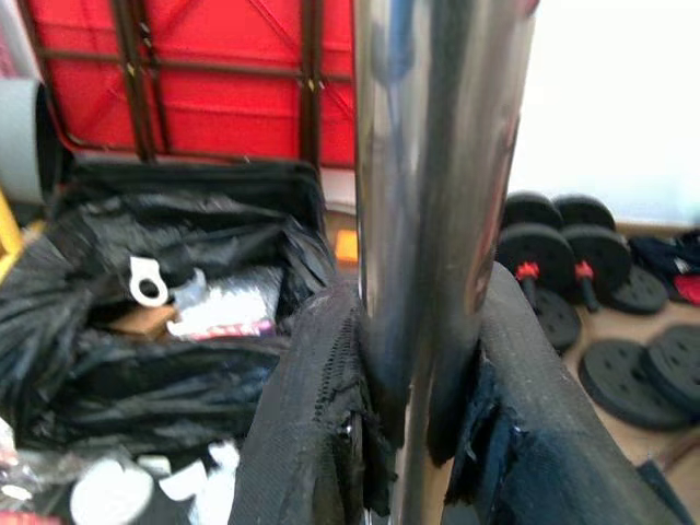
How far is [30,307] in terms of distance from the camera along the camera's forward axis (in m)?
0.638

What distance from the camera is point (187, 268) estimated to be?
2.686ft

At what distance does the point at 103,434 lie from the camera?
2.097 ft

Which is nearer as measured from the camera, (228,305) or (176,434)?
(176,434)

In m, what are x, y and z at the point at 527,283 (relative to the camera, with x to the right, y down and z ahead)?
(0.396, 0.057, 0.999)

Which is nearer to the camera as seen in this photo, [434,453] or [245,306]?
[434,453]

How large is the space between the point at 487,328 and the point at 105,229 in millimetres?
899

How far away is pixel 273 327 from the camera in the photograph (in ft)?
2.446

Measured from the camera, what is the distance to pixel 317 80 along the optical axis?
985 millimetres

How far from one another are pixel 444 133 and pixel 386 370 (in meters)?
0.044

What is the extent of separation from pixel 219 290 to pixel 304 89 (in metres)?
0.500

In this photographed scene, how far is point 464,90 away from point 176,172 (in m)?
0.859

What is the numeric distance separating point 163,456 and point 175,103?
79.2 cm

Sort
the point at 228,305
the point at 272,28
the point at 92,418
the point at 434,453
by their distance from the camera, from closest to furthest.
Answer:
the point at 434,453 → the point at 92,418 → the point at 228,305 → the point at 272,28

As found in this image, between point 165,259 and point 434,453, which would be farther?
point 165,259

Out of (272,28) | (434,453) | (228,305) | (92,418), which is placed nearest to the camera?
(434,453)

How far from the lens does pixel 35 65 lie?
3.534 feet

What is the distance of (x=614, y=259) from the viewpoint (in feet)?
3.372

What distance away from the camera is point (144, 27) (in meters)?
0.964

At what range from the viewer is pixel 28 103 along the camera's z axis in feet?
3.123

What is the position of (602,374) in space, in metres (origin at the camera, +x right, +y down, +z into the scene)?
(0.515, 0.239, 0.912)

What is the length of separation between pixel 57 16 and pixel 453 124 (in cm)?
121.9

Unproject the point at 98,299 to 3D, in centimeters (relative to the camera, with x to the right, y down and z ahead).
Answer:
(-39.4, 6.4, 69.0)
